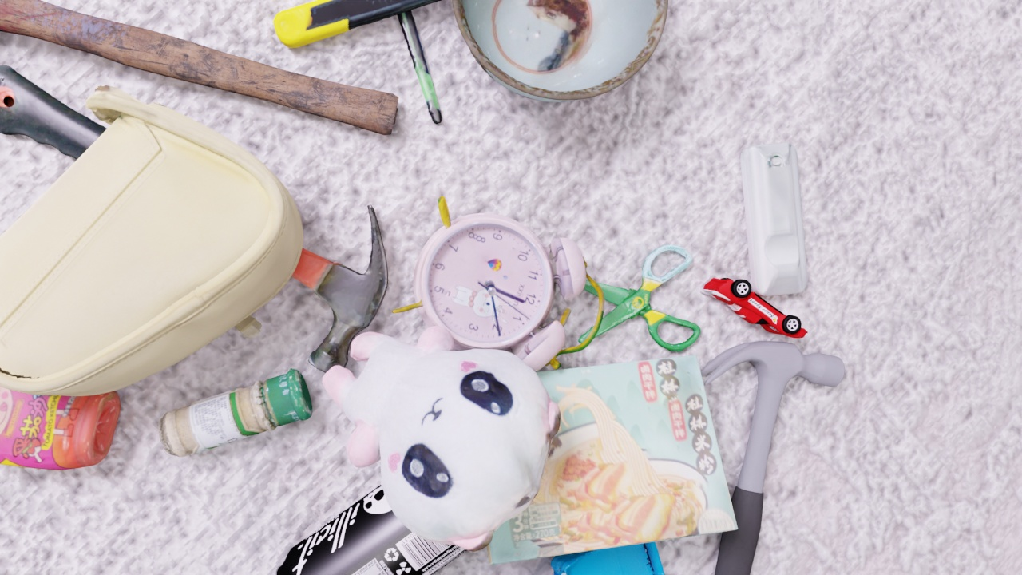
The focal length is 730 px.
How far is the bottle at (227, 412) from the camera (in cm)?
57.0
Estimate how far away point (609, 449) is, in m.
0.568
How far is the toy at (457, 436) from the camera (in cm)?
52.2
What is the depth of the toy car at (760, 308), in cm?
63.3
